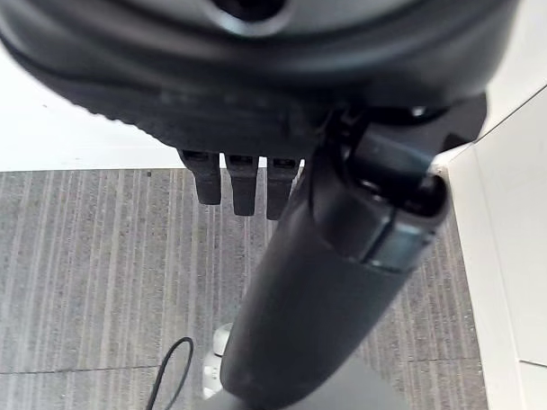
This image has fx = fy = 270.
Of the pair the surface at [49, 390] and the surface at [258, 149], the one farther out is the surface at [49, 390].
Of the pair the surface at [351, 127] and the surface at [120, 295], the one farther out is the surface at [120, 295].
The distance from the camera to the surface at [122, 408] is 52.6 centimetres.
